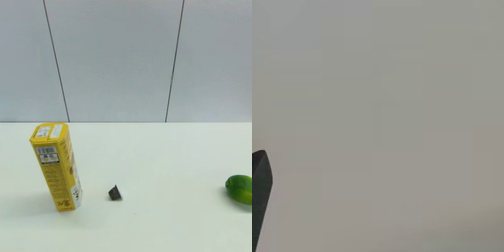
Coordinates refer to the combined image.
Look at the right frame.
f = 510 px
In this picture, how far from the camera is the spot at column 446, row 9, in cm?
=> About 45.3 centimeters.
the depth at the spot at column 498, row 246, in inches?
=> About 11.9 inches.
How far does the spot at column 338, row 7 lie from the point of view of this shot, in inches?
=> About 18.5 inches.
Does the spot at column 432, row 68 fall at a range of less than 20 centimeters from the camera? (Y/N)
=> N.
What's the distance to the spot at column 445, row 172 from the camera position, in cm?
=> About 34.3 centimeters.
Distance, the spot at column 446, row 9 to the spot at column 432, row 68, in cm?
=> About 7.3 centimeters.
